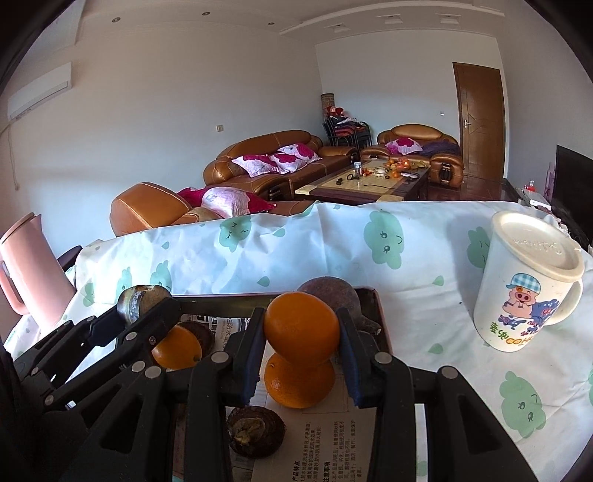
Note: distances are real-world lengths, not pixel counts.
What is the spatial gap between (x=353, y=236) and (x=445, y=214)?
0.387 ft

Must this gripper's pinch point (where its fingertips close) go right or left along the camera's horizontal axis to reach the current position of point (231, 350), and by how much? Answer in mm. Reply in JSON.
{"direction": "left", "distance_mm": 28}

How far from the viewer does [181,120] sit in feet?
6.574

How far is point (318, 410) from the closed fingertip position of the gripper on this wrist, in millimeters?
73

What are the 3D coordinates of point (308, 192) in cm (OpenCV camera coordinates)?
(6.8, -45.4, 160.6)

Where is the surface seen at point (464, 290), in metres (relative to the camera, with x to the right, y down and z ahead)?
(0.175, 0.037, 0.194)

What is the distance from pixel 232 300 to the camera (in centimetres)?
18.9

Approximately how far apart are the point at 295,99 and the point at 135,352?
4176 millimetres

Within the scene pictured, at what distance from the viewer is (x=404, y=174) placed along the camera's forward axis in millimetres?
1652

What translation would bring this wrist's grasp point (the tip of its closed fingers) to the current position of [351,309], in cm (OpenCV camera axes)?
(3.1, -0.4, 0.4)

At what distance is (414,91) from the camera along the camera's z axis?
278.6 cm

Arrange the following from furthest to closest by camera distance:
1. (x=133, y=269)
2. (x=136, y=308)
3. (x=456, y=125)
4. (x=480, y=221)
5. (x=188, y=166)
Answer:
(x=456, y=125) → (x=188, y=166) → (x=133, y=269) → (x=480, y=221) → (x=136, y=308)

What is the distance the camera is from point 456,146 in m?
2.479

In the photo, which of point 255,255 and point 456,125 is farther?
point 456,125

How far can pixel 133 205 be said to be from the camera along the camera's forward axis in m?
1.016

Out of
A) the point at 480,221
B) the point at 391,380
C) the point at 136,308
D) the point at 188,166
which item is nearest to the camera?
the point at 391,380

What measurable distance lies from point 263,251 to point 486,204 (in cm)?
30.2

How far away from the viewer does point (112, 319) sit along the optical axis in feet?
0.363

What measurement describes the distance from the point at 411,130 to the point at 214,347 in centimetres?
396.1

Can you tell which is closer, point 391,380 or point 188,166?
point 391,380

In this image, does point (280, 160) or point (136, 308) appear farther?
point (280, 160)

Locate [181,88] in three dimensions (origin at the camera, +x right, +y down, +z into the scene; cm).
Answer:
(-136.8, -193.3, 183.7)

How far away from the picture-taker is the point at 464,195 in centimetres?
235.6

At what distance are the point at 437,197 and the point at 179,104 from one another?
3265 mm

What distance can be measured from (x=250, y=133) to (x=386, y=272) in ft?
10.471

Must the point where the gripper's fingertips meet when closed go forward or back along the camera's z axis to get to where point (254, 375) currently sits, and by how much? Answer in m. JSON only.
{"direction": "back", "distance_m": 0.050}

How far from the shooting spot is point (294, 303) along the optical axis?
106mm
